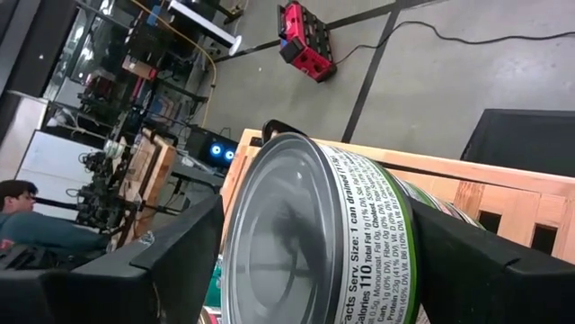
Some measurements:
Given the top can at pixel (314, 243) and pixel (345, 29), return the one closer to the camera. top can at pixel (314, 243)
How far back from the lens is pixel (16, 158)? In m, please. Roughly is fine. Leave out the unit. 3.6
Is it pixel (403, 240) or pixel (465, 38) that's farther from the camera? pixel (465, 38)
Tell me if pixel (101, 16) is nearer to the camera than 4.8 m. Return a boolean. True
